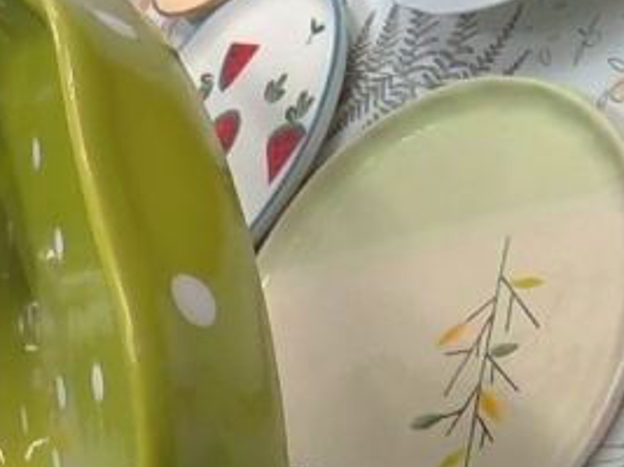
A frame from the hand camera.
Is it the case that point (386, 367) lies farther from the camera than point (36, 239)?

Yes

Tell me the distance from the viewpoint to point (253, 101). Measure in centimeters.

52.9 cm

For this image, determine the depth of point (510, 293). Measure in centimeters.

32.7 cm

